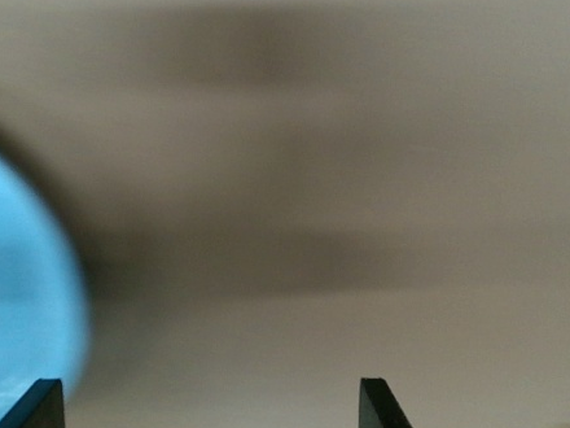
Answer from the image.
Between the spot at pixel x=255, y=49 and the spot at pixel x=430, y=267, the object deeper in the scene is the spot at pixel x=430, y=267.
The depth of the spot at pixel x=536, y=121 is 21.8 centimetres.
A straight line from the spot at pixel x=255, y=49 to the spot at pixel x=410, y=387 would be 19.7 centimetres long.
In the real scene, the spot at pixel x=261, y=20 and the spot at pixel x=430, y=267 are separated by 13.9 centimetres, point to point.
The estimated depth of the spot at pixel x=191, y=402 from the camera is 27.4 centimetres.
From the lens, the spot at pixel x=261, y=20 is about 18.9 centimetres away.
